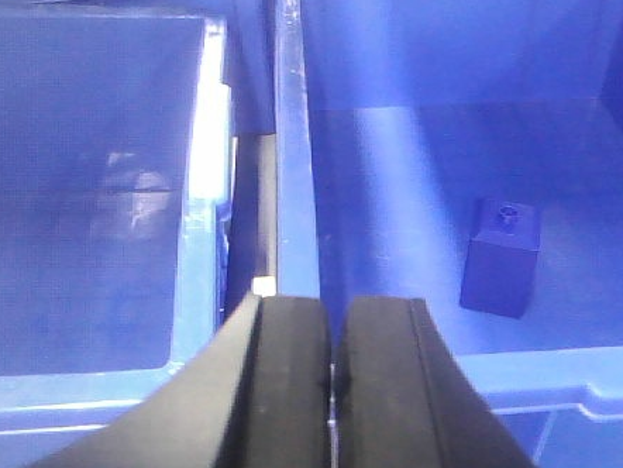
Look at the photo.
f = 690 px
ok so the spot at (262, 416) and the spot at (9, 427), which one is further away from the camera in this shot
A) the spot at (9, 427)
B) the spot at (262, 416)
A) the spot at (9, 427)
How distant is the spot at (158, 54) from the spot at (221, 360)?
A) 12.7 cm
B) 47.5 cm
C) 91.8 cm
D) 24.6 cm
B) 47.5 cm
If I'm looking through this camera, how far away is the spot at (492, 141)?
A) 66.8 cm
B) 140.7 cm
A) 66.8 cm
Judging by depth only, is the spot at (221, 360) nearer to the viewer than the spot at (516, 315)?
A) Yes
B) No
A) Yes
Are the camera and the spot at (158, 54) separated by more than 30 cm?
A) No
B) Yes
B) Yes
